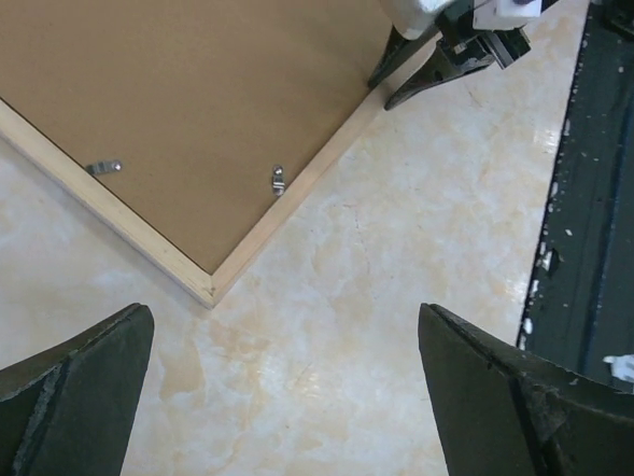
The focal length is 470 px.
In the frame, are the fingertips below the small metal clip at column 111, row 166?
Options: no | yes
yes
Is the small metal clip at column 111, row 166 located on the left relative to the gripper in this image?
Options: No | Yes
Yes
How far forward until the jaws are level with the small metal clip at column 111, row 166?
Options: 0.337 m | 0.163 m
0.163 m
